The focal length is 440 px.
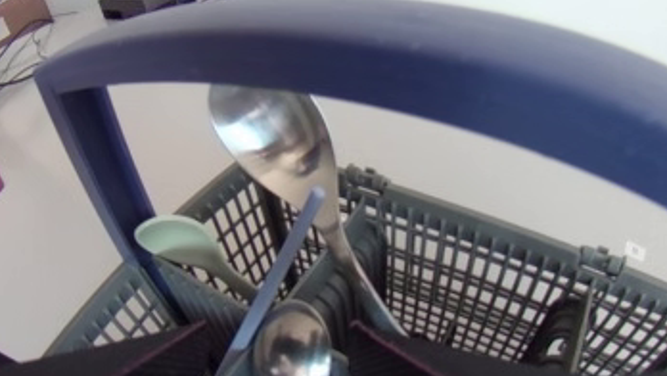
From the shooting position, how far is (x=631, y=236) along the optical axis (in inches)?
11.26

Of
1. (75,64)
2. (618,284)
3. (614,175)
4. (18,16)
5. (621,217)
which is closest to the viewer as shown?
(614,175)

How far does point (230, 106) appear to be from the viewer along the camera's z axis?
0.514 feet

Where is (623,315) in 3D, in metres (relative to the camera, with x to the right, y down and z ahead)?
(0.116, 0.047, 0.139)

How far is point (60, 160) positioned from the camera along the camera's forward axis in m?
0.45

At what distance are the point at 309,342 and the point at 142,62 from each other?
9.3 cm

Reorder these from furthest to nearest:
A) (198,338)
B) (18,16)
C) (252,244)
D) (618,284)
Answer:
(18,16), (252,244), (618,284), (198,338)

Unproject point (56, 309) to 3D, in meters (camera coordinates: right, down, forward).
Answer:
(-0.216, 0.094, 0.283)

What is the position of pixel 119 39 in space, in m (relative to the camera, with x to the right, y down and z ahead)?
(-0.039, -0.029, 0.071)

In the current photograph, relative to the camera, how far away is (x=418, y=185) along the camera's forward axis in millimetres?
351

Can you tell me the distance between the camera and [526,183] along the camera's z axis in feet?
1.12

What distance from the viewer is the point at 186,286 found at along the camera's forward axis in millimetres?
153

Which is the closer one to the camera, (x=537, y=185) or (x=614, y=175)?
(x=614, y=175)

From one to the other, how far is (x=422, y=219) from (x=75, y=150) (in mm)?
131

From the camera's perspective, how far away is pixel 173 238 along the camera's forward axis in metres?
0.15

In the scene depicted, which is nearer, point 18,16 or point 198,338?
point 198,338

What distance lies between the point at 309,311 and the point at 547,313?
0.10 m

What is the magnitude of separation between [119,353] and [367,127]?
1.188 feet

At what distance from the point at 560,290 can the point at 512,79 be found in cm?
15.3

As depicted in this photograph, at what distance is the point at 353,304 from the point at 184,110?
392mm

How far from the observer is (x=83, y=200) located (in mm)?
383

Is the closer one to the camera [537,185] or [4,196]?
[537,185]

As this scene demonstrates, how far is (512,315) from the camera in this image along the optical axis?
0.18m
